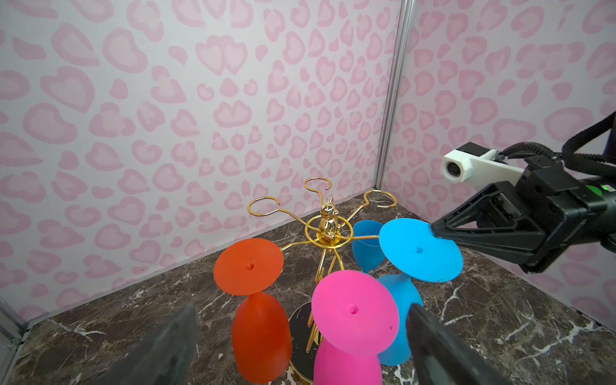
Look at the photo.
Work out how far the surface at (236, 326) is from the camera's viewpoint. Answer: About 11.0 in from the camera.
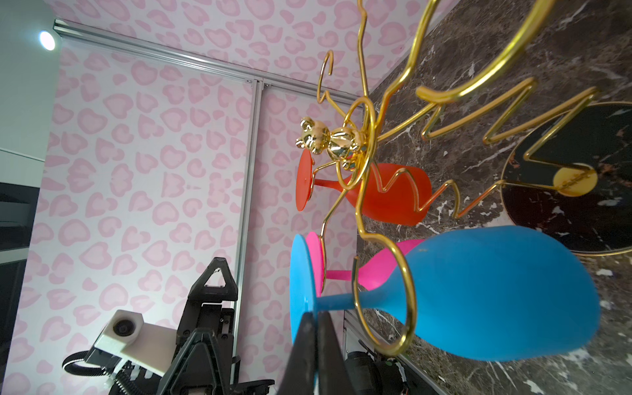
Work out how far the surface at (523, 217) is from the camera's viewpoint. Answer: About 11.5 in from the camera.
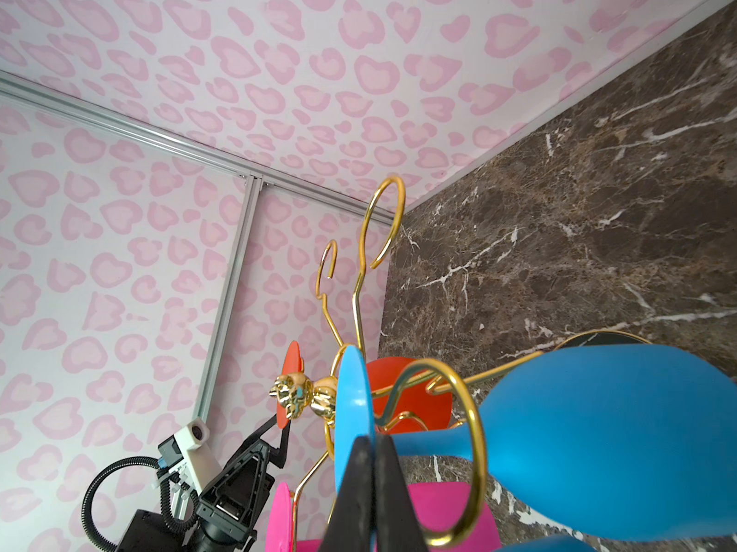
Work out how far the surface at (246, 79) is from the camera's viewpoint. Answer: About 21.3 in from the camera.
